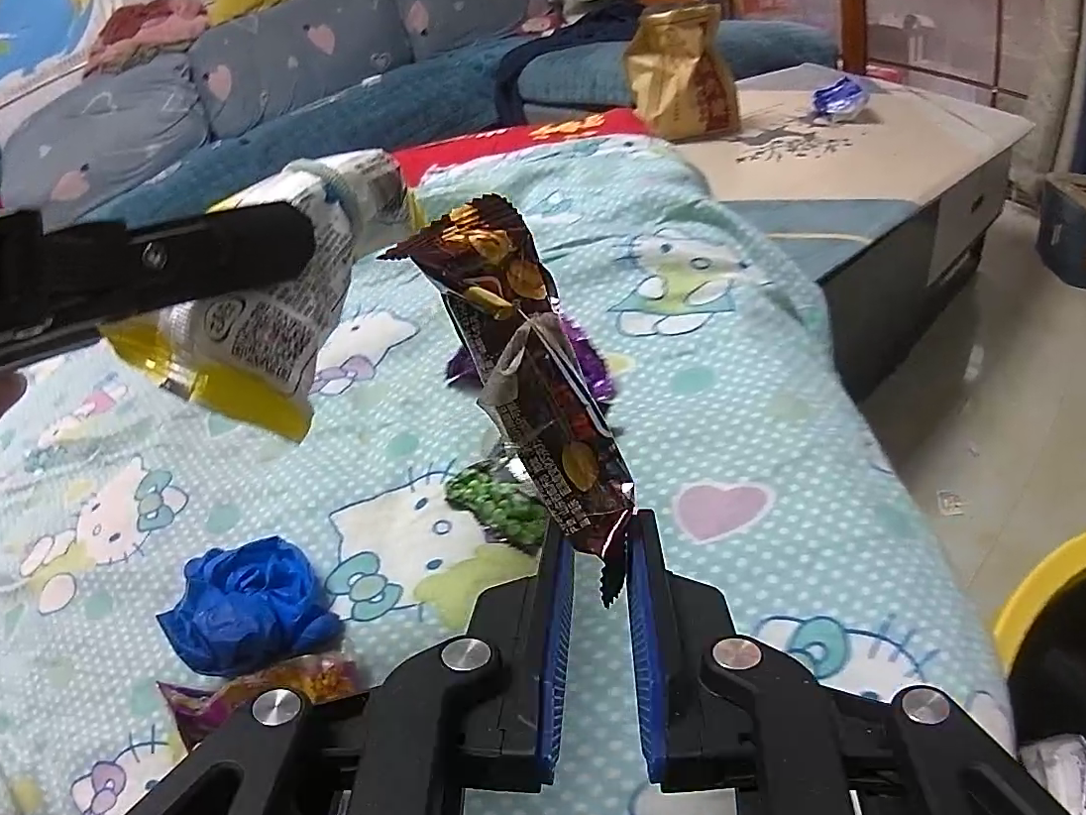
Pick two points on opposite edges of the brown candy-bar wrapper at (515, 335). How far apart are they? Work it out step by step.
Physical span ≈ 6.6 cm
Endpoints: (440, 218), (630, 515)
Apparent span = √((630 - 440)² + (515 - 218)²) = 353 px
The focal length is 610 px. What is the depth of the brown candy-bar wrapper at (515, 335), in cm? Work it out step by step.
Distance from the camera = focal length × physical span / apparent span = 610 × 6.6 / 353 = 11.4 cm
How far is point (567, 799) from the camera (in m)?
0.152
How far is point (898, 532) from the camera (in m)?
0.216
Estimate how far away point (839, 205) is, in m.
0.775
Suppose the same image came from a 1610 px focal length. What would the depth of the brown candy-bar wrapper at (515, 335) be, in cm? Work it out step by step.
Distance from the camera = focal length × physical span / apparent span = 1610 × 6.6 / 353 = 30.1 cm
